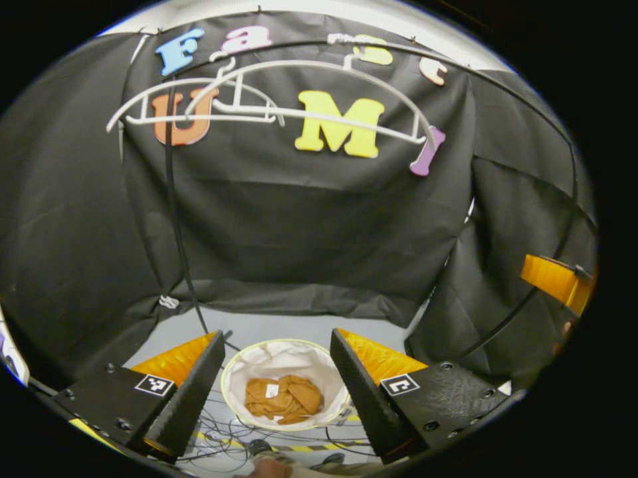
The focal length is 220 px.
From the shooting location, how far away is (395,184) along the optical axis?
0.826 meters

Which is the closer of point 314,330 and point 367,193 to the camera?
point 367,193

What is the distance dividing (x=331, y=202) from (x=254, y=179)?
31.4 centimetres

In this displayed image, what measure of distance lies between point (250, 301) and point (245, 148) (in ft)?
2.911

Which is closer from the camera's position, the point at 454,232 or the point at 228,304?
the point at 454,232

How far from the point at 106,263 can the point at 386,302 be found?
4.752ft

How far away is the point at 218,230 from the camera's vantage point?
860 mm

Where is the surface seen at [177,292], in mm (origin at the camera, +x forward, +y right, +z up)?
(1011, -809, -355)

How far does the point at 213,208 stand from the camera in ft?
2.635

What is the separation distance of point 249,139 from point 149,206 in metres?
0.573

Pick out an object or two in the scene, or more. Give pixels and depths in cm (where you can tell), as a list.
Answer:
- floor cables [218, 431]
- bare hanger [269, 116]
- laundry hamper [238, 372]: 45.6 cm
- brown clothes [282, 398]: 50.3 cm

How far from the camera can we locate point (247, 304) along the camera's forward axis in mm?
1108

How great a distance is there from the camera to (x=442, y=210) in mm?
869

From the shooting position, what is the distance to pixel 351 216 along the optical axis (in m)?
0.886

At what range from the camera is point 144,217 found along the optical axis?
743mm

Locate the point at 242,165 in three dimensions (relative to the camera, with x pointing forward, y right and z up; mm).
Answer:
(730, -277, 317)

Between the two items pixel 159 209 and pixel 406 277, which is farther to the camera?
pixel 406 277

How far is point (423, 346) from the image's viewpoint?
88.0cm
